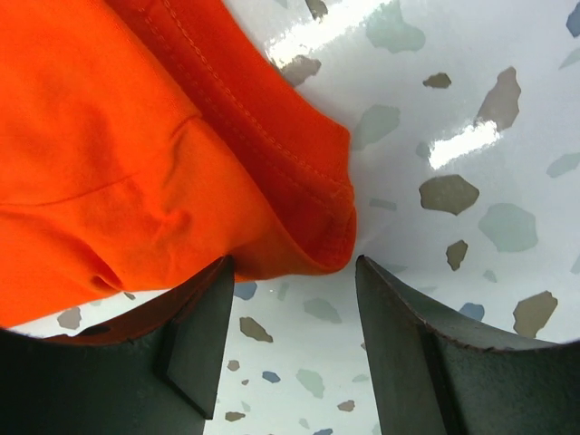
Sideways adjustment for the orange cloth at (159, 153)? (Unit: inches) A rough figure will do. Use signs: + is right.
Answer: -2
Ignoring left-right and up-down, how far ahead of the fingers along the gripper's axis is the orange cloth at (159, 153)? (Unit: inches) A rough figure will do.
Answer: 1
